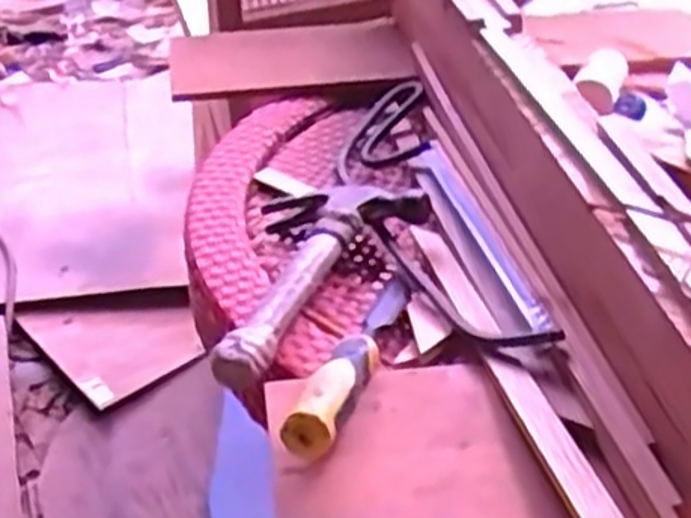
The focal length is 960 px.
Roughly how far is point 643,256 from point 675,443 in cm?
11.1

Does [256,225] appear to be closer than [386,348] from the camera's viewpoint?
No

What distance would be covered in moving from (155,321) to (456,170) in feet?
3.281

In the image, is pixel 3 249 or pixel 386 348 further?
pixel 3 249

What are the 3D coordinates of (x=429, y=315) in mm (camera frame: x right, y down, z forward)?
(62, 42, 713)

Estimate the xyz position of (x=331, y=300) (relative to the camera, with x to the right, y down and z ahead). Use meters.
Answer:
(-0.011, 0.032, 0.744)

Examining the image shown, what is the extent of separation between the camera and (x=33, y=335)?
1632 mm

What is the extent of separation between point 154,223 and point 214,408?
0.507m

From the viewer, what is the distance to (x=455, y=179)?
0.800 m

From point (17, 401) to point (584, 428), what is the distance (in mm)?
1175

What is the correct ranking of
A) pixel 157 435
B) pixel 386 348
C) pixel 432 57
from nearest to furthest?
pixel 386 348 < pixel 432 57 < pixel 157 435

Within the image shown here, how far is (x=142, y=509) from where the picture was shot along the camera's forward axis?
4.431ft

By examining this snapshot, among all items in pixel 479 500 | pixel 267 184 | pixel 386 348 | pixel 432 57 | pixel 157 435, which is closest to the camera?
pixel 479 500

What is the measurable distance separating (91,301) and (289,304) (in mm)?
1050

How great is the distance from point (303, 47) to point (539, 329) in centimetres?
57.1

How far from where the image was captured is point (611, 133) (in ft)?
2.225

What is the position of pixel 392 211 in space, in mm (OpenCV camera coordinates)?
(37, -38, 772)

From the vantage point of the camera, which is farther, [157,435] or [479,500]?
[157,435]

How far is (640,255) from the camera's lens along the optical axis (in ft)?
1.885

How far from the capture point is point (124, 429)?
1534mm

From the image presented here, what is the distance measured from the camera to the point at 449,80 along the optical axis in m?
0.914

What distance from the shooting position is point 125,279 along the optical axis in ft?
5.945

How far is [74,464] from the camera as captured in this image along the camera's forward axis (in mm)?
1492
